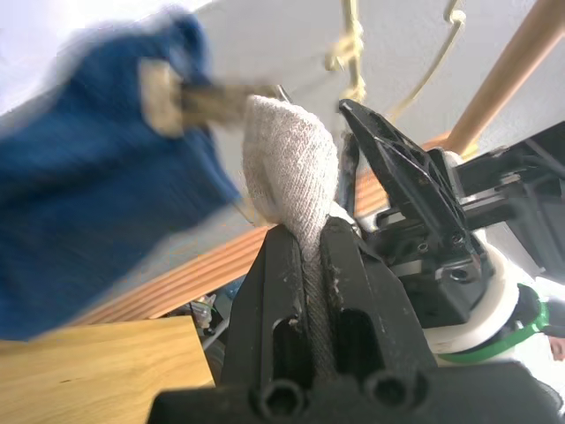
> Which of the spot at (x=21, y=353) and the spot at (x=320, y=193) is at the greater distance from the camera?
the spot at (x=21, y=353)
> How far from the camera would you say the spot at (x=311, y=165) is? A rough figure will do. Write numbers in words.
eighty-six millimetres
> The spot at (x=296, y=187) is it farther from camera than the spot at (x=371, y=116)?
no
